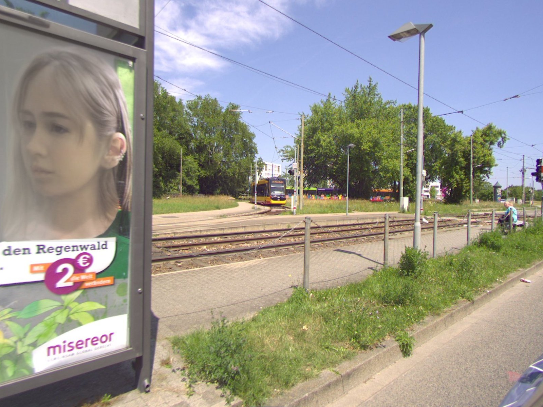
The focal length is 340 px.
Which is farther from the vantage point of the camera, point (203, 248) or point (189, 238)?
point (189, 238)

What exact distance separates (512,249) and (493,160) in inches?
2028

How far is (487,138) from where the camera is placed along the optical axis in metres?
55.5

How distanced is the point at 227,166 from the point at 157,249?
70106 mm

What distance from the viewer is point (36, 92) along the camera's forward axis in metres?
1.74

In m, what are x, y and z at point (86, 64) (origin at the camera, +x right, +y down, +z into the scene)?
(-1.05, -0.76, 1.90)

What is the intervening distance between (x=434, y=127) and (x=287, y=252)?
63.5 meters

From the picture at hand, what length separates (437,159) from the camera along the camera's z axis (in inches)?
2613

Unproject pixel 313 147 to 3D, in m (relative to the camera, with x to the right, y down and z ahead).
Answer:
(7.10, -9.19, 57.01)

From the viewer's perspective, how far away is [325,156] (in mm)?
55782

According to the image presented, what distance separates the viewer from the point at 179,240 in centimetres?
1065

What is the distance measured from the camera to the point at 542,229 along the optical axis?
1102cm

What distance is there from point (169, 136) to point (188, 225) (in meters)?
62.8

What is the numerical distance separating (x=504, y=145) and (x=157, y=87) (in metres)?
67.2

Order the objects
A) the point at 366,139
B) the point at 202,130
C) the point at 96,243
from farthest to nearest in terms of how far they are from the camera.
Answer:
1. the point at 202,130
2. the point at 366,139
3. the point at 96,243

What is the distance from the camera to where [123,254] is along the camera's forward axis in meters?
7.49

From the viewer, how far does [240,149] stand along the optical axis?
76.5 meters

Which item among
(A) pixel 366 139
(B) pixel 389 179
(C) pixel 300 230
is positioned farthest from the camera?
(B) pixel 389 179

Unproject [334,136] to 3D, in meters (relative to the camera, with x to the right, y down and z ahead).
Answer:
(10.54, -10.89, 56.51)

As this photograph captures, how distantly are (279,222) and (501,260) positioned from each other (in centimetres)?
892

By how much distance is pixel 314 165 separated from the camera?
65.3 m

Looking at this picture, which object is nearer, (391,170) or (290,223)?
(290,223)

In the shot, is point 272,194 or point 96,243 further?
point 272,194
